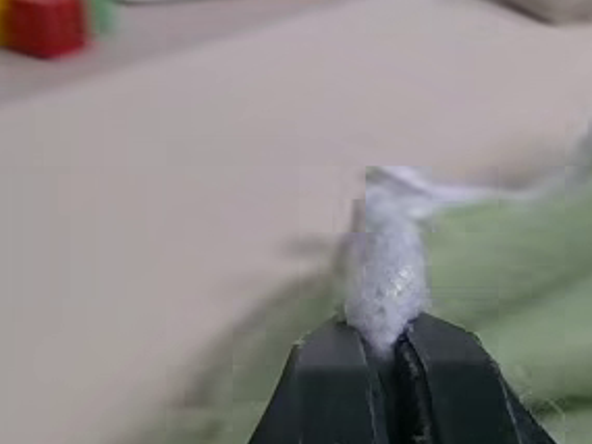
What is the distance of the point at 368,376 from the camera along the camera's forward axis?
0.256ft

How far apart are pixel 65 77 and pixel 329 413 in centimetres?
49.6

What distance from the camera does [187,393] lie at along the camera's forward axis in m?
0.257

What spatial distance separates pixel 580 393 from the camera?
9.49 inches

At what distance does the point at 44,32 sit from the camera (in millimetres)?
551

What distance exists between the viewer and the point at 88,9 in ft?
1.939

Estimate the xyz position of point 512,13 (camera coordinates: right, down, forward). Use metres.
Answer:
(0.190, -0.183, 0.728)

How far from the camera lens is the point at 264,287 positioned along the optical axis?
314 millimetres

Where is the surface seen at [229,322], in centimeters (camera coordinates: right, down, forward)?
(-2.4, 3.6, 29.2)

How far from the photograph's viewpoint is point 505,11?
0.734m

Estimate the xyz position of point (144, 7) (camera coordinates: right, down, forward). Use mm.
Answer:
(-126, -178, 690)

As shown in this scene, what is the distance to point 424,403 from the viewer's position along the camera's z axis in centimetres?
7.4

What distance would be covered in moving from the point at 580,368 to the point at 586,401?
0.011 meters

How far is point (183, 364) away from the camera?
0.270m
